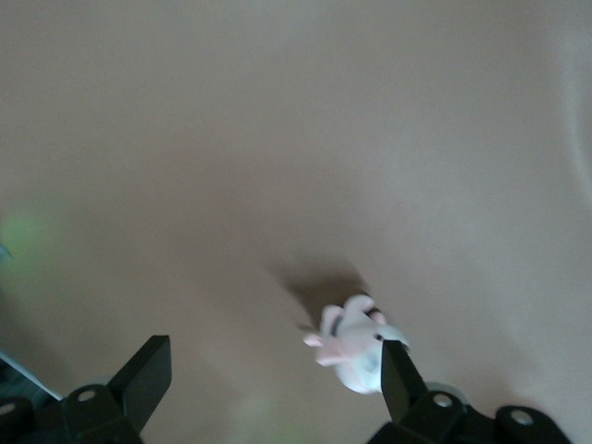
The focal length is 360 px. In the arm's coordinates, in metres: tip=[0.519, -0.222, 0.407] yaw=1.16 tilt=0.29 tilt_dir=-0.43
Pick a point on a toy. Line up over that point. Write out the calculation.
Toy: pixel (354, 328)
Spot straight below the gripper: (292, 167)
Error right in the image ≈ 0.094 m
Error up in the image ≈ -0.243 m
Image right, in the arm's axes = (cos(yaw), sin(yaw)) = (cos(1.16), sin(1.16)) = (0.399, 0.917)
Image up, in the arm's axes = (-sin(yaw), cos(yaw)) = (-0.917, 0.399)
Move = error right · image right + error up · image up = 0.094 · (0.399, 0.917) + (-0.243) · (-0.917, 0.399) = (0.260, -0.011) m
Target = tip + move = (0.519, -0.222) + (0.260, -0.011) = (0.779, -0.233) m
Distance to move = √(0.260² + (-0.011)²) = 0.260 m
Lined up before the move (within 0.02 m)? 0.260 ≥ 0.02, so no
